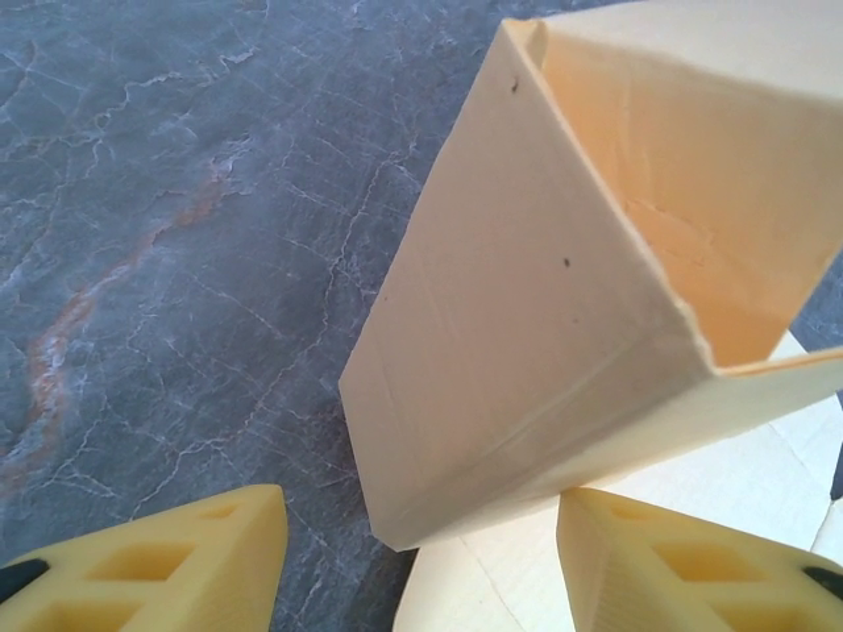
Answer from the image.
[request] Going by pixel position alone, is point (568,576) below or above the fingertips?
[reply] below
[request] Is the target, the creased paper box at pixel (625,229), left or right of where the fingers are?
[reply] right
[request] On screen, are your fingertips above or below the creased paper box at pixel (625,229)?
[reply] below
